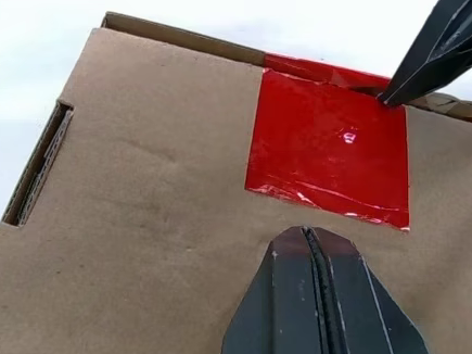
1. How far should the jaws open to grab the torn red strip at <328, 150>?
Approx. 0.043 m
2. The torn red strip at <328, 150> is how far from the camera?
Approx. 0.116 m
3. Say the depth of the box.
Approx. 0.091 m
